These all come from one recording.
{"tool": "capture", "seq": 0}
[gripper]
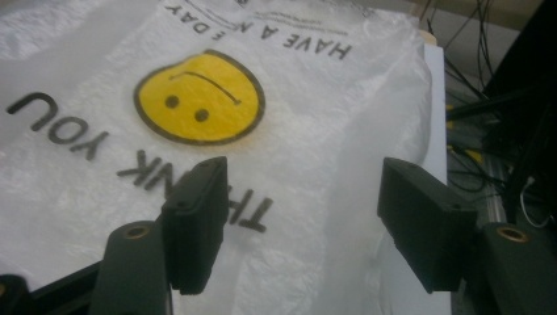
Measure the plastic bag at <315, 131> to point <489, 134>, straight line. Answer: 132.7 cm
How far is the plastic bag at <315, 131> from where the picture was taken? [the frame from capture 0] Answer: 23.0 cm
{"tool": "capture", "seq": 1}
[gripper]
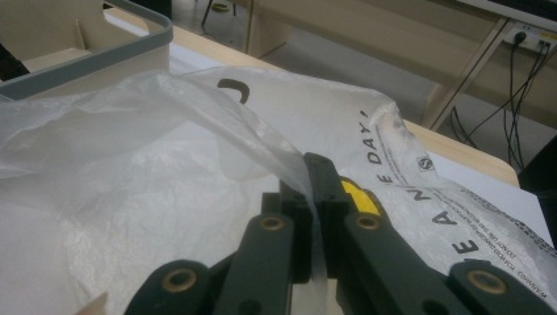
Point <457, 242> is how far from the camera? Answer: 20.4 cm
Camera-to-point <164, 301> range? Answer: 5.1 cm
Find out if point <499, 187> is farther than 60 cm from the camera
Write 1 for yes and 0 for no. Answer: 0
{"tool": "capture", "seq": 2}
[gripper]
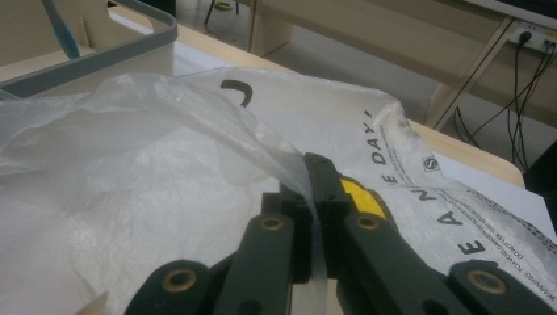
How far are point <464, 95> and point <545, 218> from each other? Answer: 128.5 cm
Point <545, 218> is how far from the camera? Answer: 34.2 cm
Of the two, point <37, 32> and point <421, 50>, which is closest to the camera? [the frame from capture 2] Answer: Point <37, 32>
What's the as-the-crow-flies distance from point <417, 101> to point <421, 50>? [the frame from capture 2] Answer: 61.5 cm
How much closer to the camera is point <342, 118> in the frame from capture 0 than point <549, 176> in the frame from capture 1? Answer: 84.8 cm
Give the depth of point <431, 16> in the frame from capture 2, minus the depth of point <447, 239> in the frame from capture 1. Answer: 109.0 cm
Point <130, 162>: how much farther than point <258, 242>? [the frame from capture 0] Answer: 3.0 cm
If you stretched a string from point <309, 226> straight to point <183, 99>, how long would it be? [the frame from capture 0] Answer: 14.8 cm
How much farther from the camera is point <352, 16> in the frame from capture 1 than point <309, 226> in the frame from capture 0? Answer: 124.6 cm
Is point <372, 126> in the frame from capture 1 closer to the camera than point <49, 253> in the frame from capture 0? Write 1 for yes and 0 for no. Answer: 0
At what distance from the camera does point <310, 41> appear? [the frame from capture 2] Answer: 230.5 cm
